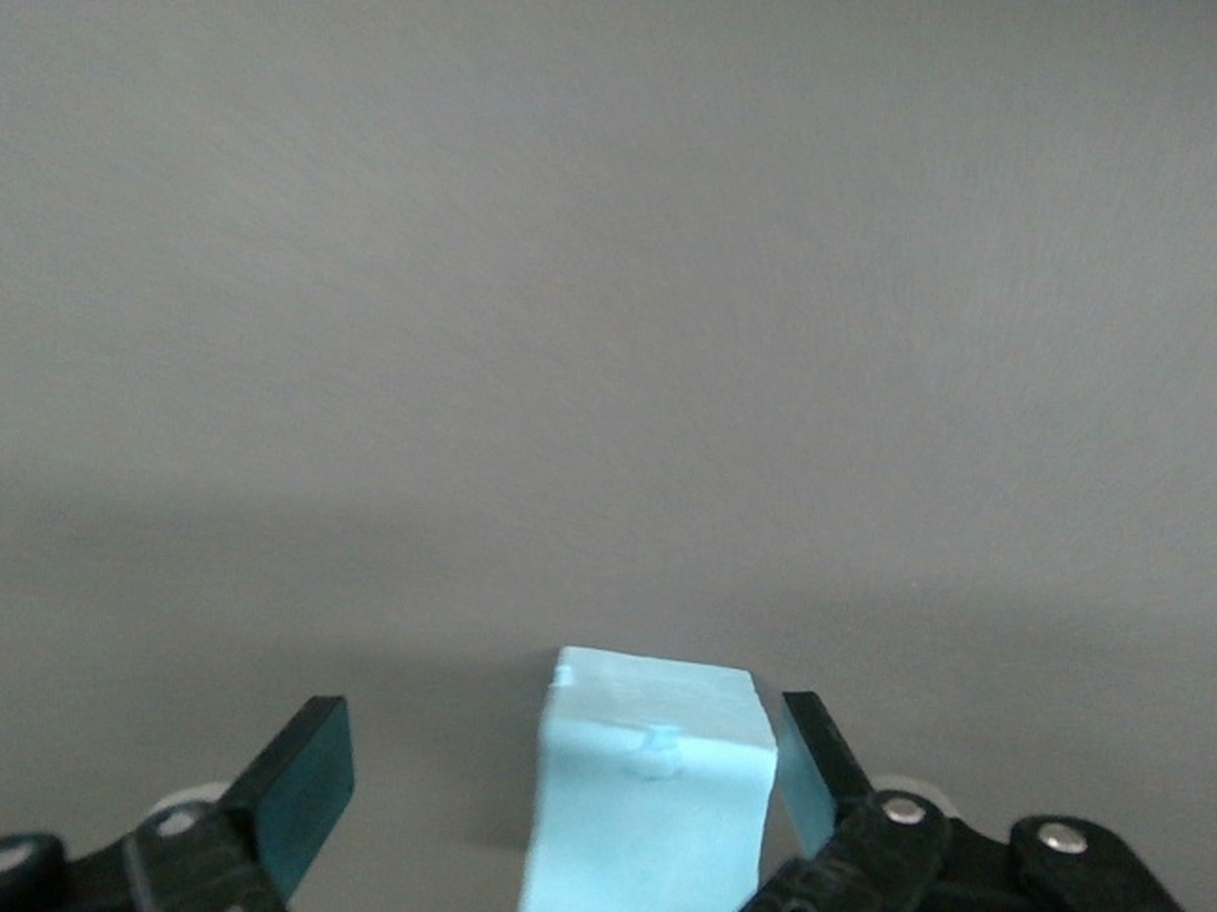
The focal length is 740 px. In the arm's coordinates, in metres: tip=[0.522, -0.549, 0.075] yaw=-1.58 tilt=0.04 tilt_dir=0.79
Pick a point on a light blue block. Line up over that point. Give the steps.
Light blue block: at (656, 789)
Where the gripper would land: (592, 631)
Error right in the image: about 0.020 m
Error up in the image: about -0.027 m
Image right, in the arm's axes = (cos(yaw), sin(yaw)) = (cos(-1.58), sin(-1.58)) = (-0.009, -1.000)
Image up, in the arm's axes = (-sin(yaw), cos(yaw)) = (1.000, -0.009)
Move = error right * image right + error up * image up = 0.020 * (-0.009, -1.000) + (-0.027) * (1.000, -0.009) = (-0.027, -0.020) m
Target = tip + move = (0.522, -0.549) + (-0.027, -0.020) = (0.495, -0.569) m
Length of the move = sqrt((-0.027)^2 + (-0.020)^2) = 0.034 m
Lined up before the move (within 0.02 m)? 0.034 >= 0.02, so no
